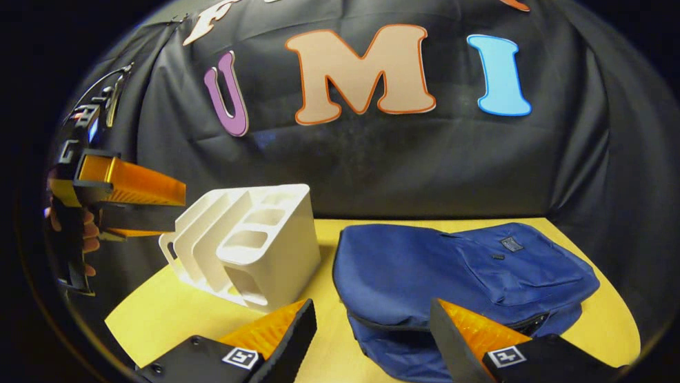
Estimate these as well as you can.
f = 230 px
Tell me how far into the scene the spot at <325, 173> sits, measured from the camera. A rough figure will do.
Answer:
About 64 cm
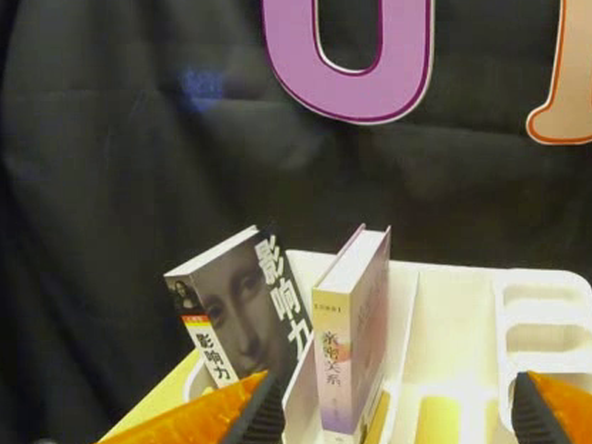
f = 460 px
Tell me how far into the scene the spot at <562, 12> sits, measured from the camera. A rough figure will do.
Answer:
About 41 cm
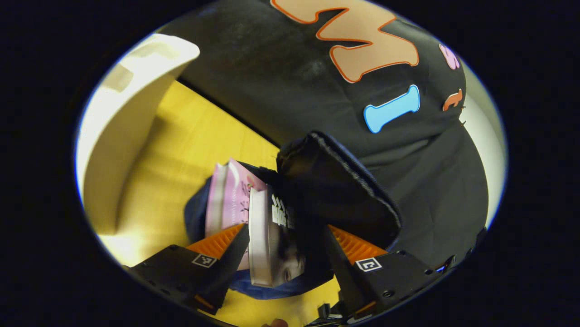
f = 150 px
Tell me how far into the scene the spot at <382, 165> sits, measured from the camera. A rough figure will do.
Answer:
About 53 cm
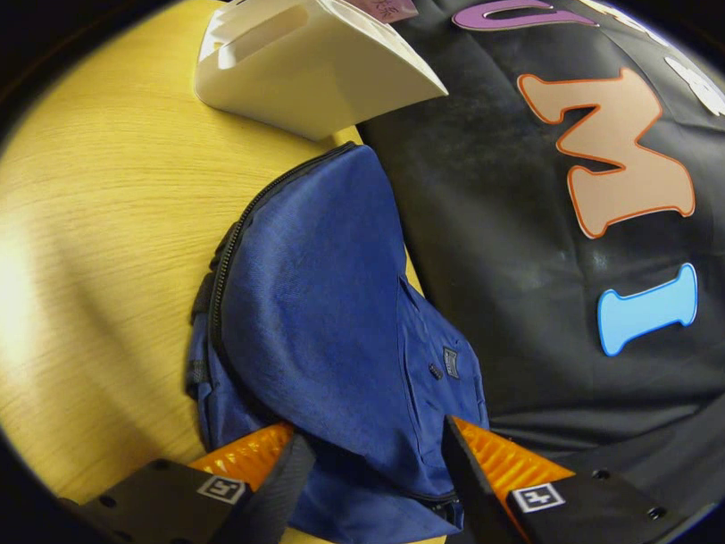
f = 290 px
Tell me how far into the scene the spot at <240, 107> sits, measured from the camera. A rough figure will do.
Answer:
About 22 cm
